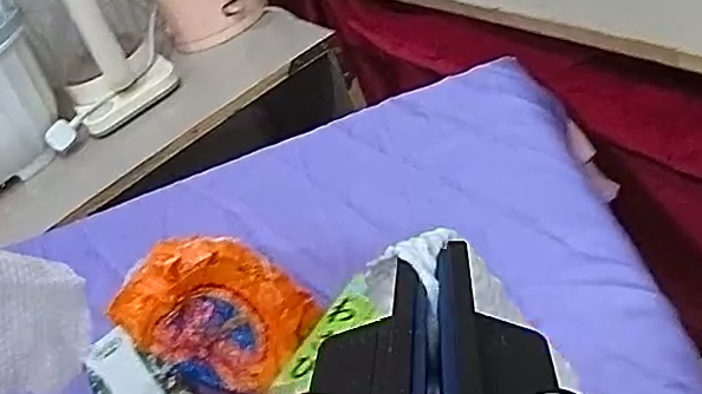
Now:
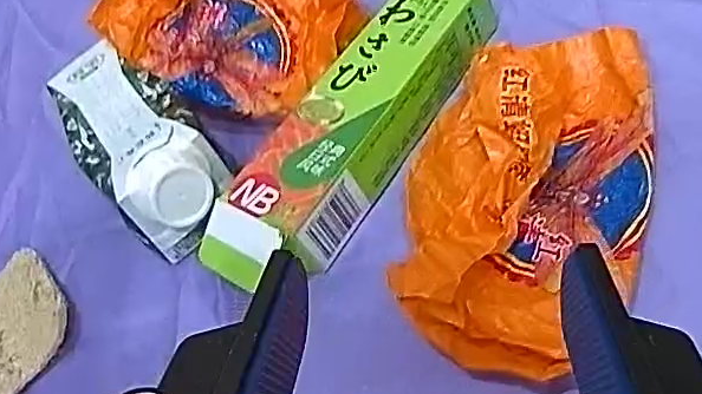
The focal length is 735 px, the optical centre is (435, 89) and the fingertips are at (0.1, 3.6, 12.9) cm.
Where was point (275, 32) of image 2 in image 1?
[251, 325]
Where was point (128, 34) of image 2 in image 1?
[138, 326]
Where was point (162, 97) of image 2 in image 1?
[168, 377]
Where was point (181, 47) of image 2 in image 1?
[180, 339]
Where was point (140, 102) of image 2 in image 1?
[151, 380]
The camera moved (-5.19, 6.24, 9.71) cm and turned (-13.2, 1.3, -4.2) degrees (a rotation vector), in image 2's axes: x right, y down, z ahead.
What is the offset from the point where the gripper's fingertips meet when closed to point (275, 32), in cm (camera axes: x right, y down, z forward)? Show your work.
In image 1: (251, 325)
Lens distortion: too large to triangulate
Depth: about 34.5 cm
Right of the camera: about -7.6 cm
Down from the camera: about -2.8 cm
From the fingertips = (right, down, depth) - fingertips = (-7.6, -2.8, 34.5) - (0.1, 3.6, 12.9) = (-7.7, -6.4, 21.6) cm
Would closing now pinch that exact spot? no
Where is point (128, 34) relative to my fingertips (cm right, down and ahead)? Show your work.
In image 1: (138, 326)
Lens distortion: too large to triangulate
Depth: about 33.5 cm
Right of the camera: about -14.9 cm
Down from the camera: about -2.7 cm
From the fingertips = (right, down, depth) - fingertips = (-14.9, -2.7, 33.5) - (0.1, 3.6, 12.9) = (-15.0, -6.3, 20.6) cm
Would closing now pinch that exact spot? no
